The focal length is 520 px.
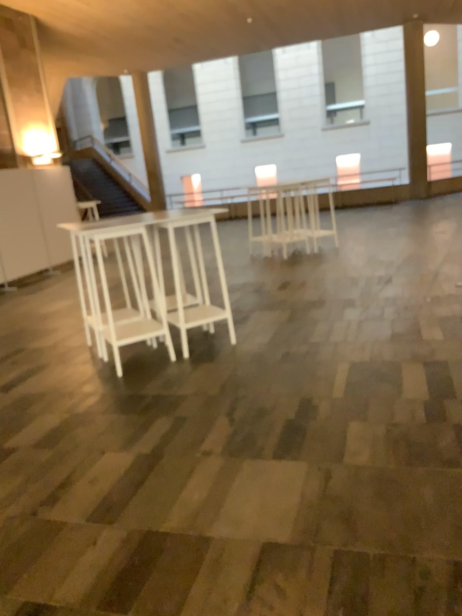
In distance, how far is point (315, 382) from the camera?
3543 millimetres

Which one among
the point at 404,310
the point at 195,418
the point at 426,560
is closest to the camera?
the point at 426,560

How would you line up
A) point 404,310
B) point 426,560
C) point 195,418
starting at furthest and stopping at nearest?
point 404,310
point 195,418
point 426,560

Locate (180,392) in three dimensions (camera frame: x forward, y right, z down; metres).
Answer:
(3.68, -0.35, 0.64)

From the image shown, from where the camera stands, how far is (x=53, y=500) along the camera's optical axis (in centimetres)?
256

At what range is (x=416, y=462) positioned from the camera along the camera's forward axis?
2510 mm

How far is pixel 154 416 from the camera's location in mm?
3346

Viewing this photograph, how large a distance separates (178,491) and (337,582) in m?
0.92

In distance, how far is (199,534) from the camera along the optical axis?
7.21ft

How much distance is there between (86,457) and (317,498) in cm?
134

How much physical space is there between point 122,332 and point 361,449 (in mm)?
2444

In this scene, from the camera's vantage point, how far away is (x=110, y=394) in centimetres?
377

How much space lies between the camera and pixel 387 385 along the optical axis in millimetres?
3363

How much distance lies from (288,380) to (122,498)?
4.98 feet

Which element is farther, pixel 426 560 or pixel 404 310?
pixel 404 310

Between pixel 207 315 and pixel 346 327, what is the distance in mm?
1227

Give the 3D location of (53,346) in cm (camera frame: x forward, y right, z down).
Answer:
(497, -169, 43)

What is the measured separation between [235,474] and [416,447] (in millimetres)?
922

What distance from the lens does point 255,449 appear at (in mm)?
2807

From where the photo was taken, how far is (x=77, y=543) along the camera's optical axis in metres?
2.23

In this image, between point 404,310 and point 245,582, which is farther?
point 404,310

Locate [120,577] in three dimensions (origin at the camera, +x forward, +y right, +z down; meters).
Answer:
(2.01, -0.42, 1.07)
